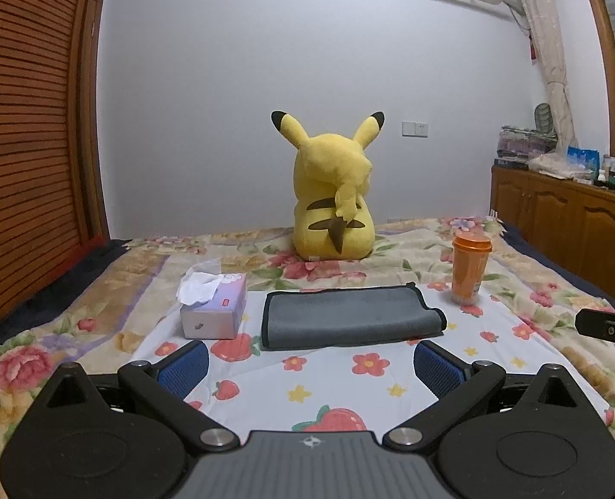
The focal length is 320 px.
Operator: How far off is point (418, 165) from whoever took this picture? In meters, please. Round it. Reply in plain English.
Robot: The scene depth at point (418, 165) is 1.9 m.
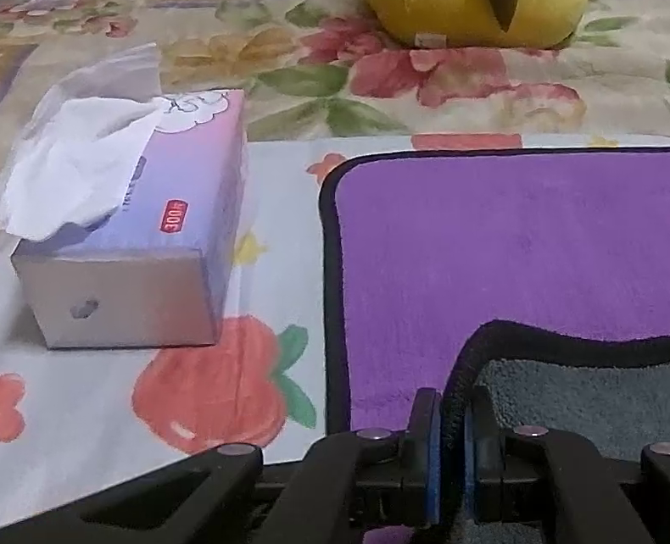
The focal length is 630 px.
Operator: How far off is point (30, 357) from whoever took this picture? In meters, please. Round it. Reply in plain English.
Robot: The scene depth at point (30, 357) is 0.3 m.
